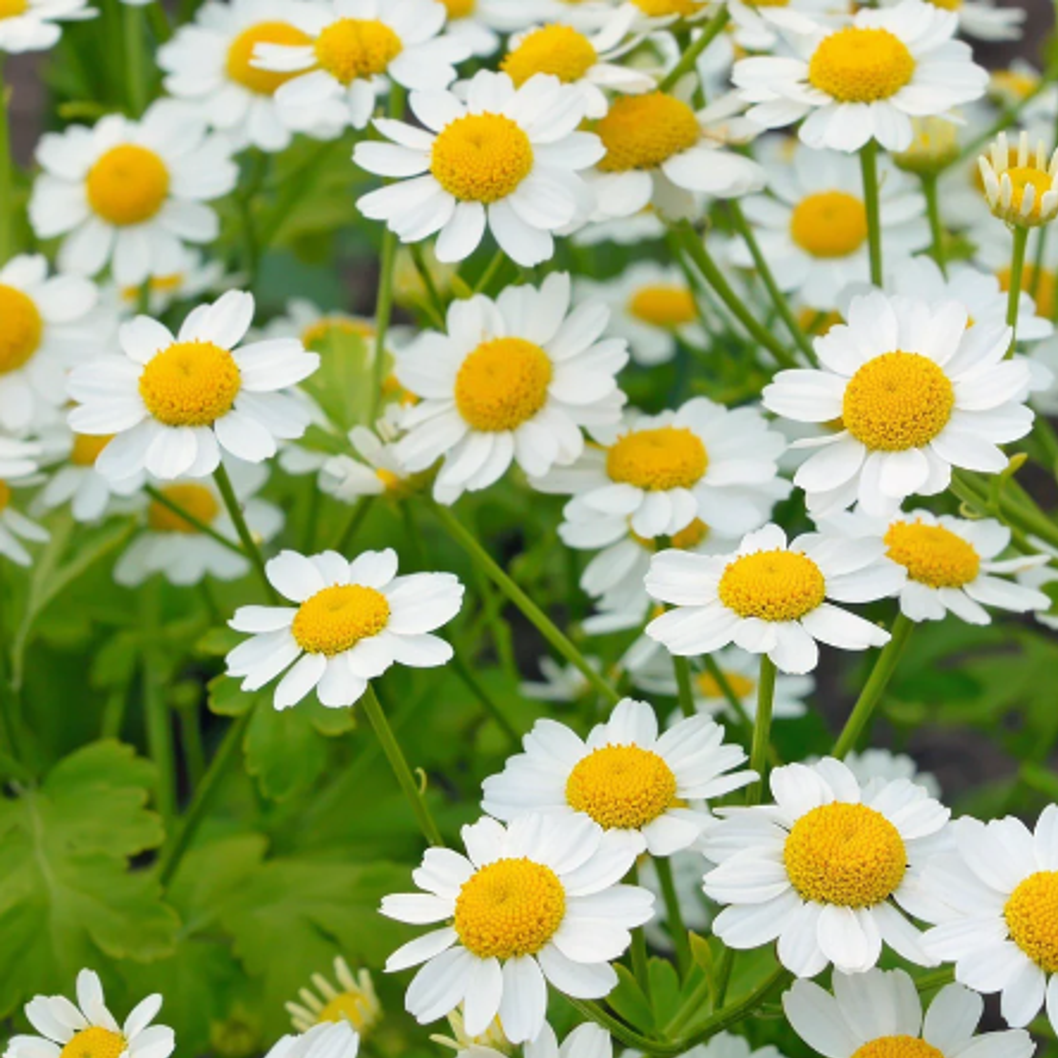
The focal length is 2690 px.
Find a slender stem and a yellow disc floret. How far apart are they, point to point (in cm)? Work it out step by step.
Slender stem: at (401, 766), depth ≈ 20.9 cm
Yellow disc floret: at (844, 856), depth ≈ 19.8 cm
Difference across the image ≈ 3.4 cm
Depth difference = 20.9 - 19.8 = 1.1 cm
Straight-line distance = √(difference across the image² + depth difference²) = √(3.4² + 1.1²) = 3.6 cm
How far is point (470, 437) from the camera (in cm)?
24.7
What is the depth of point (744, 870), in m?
0.20
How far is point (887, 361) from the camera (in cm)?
22.4
